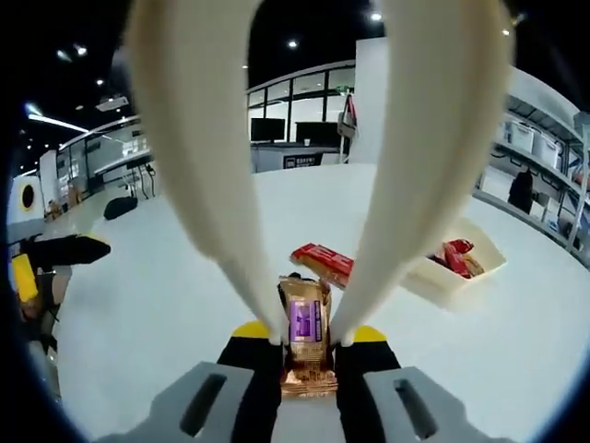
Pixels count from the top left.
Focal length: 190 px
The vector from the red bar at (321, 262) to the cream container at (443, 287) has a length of 5 inches.
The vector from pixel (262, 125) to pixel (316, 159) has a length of 37 inches.
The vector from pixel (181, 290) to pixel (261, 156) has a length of 89 inches.
